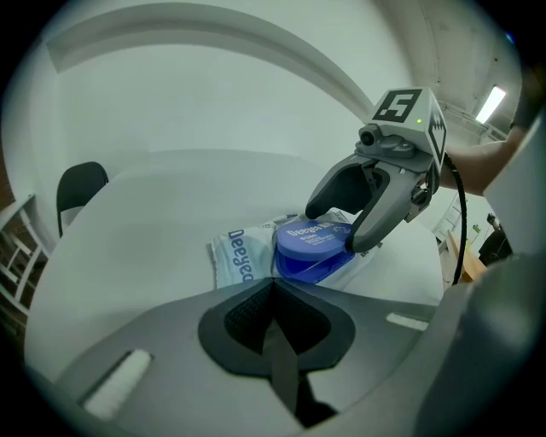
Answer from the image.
Quick check: how far is the lid located at (311, 243) from the pack located at (232, 258)? Use centimetres. Roughly is fine. -> 8
Under 200 cm from the camera, the surface at (353, 120)? Write 1 for yes and 0 for no. -> 1
How far back from the pack located at (232, 258) is the surface at (177, 169) along the optical axis? Use centimetres. Roughly is fine. -> 20
Give the 3D distance separating the surface at (171, 136) and the surface at (353, 120). Use centimetres. Roughly is fine. -> 151
Depth to the surface at (171, 136), please. Use centimetres. Roughly is fine. -> 49
Looking at this photo, what's the depth of the lid located at (311, 243)? Use centimetres. Roughly is fine. -> 12
Give the 3D distance separating the surface at (258, 195) and the surface at (201, 110). Use centimetres. Roughly is fine. -> 63
How far into the scene is the surface at (226, 275), counting from the camera? Use centimetres. Roughly is fine. -> 12
